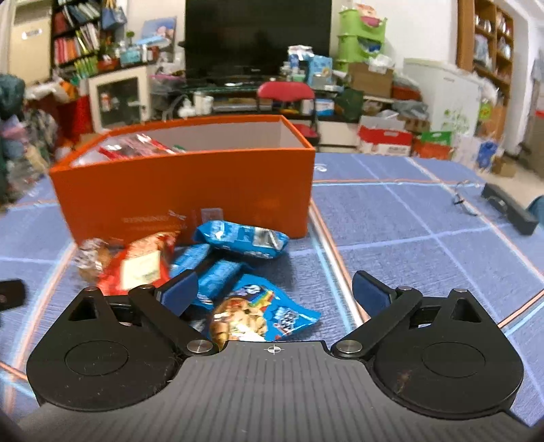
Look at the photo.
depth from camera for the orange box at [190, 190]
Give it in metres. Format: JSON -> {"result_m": 0.231}
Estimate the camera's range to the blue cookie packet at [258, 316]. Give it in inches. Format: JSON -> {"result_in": 6.7}
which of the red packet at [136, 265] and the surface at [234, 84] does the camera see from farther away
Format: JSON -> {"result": "surface at [234, 84]"}
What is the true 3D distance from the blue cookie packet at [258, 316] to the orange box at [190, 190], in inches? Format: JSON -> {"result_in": 5.2}
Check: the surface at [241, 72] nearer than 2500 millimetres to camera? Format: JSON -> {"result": true}
